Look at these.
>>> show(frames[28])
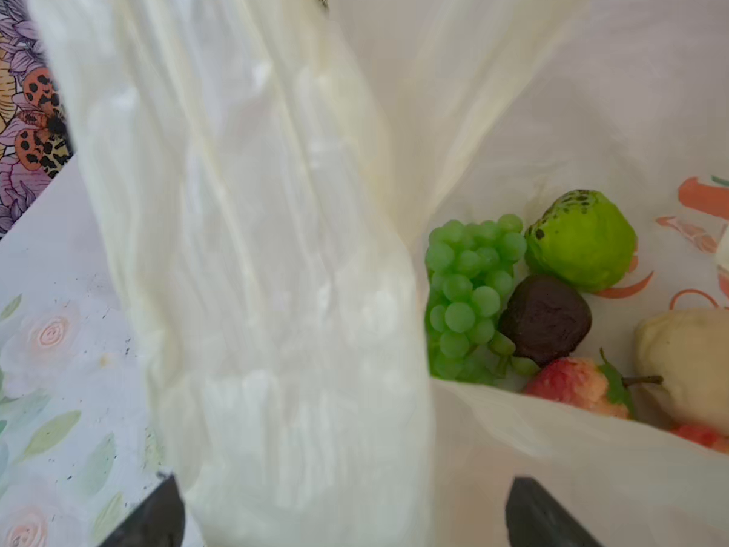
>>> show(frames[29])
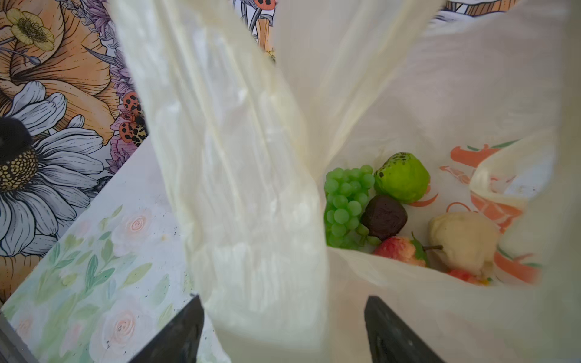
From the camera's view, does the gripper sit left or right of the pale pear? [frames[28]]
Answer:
Left
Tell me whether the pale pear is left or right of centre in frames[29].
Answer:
Right
